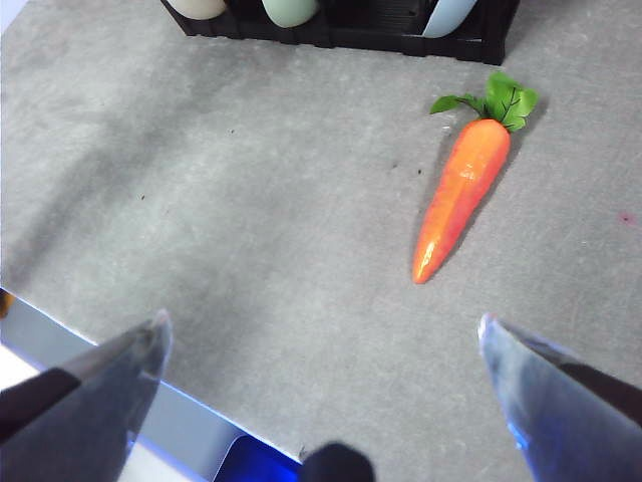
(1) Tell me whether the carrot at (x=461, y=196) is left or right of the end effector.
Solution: right
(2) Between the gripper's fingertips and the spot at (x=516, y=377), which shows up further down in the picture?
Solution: the spot at (x=516, y=377)
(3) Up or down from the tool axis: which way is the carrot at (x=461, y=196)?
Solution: down
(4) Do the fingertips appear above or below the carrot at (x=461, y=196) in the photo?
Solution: below
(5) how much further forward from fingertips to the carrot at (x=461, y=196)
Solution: 22.2 cm
